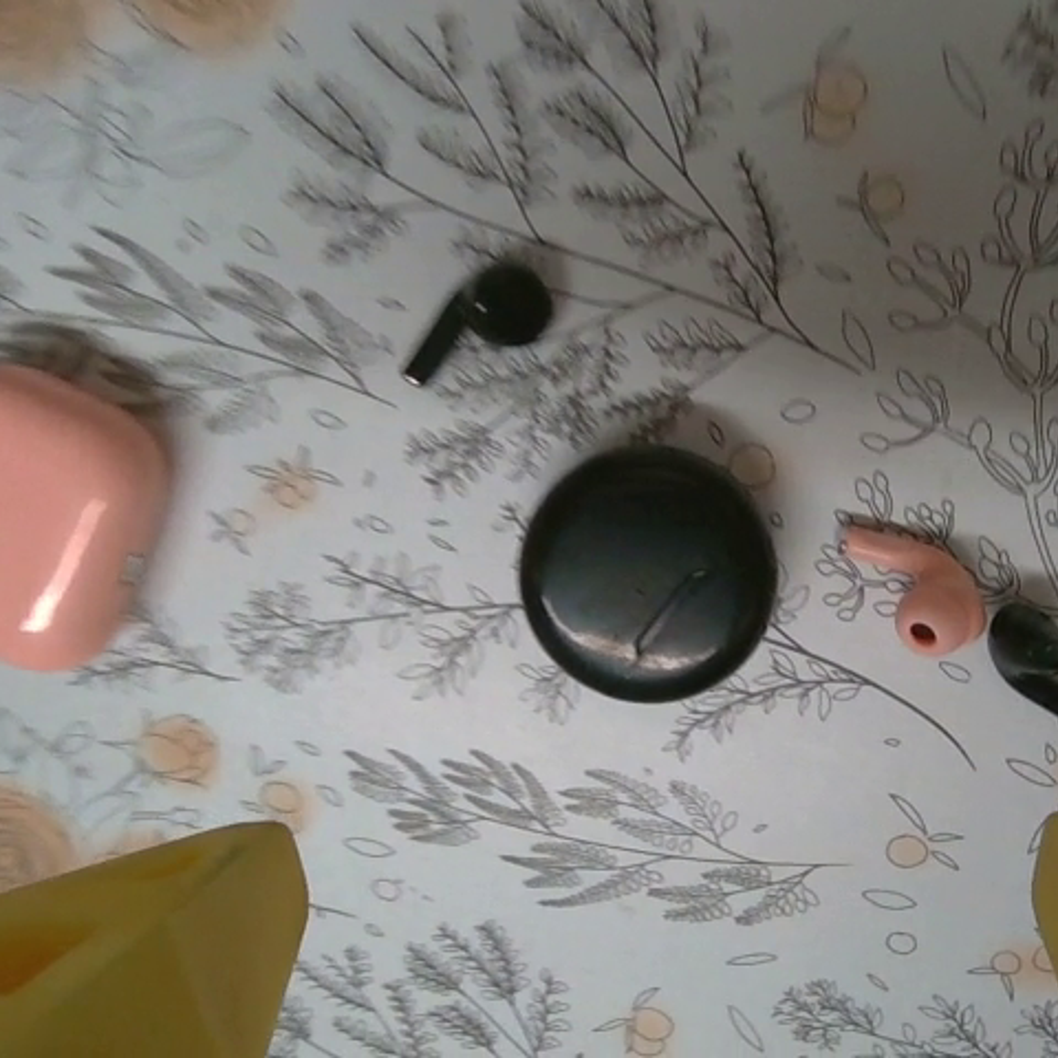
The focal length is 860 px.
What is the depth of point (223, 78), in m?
0.163
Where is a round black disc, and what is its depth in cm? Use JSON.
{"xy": [649, 556], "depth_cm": 15.8}
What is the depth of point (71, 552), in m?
0.166
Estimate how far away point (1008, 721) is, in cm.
17.5
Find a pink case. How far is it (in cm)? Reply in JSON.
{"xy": [58, 479], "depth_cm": 16.3}
